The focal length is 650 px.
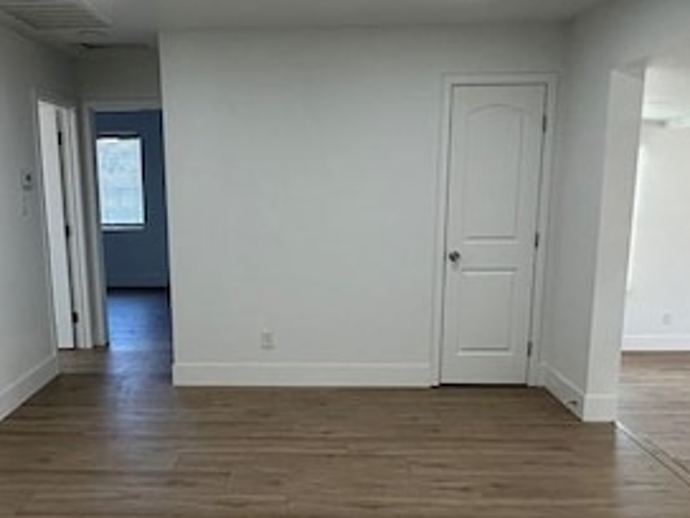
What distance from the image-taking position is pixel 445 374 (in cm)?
480

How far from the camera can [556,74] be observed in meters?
4.59

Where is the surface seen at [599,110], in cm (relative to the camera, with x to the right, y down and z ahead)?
(144, -83, 402)

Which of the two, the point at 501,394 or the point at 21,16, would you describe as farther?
the point at 501,394

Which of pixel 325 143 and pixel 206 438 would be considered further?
pixel 325 143

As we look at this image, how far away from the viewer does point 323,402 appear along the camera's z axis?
4.38 metres

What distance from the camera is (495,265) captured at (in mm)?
4738

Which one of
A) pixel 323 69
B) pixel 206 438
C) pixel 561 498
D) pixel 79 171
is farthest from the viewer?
pixel 79 171

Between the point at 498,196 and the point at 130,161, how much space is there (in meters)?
6.07

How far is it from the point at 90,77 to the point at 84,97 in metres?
0.17

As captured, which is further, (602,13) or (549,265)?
(549,265)

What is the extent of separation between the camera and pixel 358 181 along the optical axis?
15.0 ft

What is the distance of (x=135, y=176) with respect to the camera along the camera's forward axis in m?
9.05

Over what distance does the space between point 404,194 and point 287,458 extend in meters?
2.04

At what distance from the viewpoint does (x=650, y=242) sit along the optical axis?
6613mm

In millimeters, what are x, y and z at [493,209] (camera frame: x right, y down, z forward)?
(991, -318, 4690)

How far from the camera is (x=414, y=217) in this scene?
4.63 metres

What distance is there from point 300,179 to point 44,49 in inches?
86.6

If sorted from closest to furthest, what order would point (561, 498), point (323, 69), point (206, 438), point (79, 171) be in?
point (561, 498)
point (206, 438)
point (323, 69)
point (79, 171)

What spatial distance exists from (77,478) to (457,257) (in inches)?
113

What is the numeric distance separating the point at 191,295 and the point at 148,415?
3.10ft

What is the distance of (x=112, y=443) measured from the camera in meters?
3.56

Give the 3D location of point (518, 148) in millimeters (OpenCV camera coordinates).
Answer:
(1141, -724, 4647)
